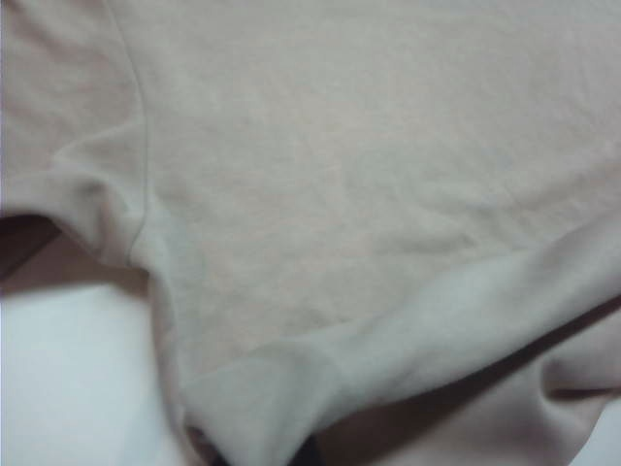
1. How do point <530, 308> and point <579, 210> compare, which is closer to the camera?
Point <530, 308>
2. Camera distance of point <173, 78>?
20.0 centimetres
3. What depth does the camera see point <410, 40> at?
25.3 centimetres
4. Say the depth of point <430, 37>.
25.8 centimetres
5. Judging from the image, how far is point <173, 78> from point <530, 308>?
19.8 centimetres
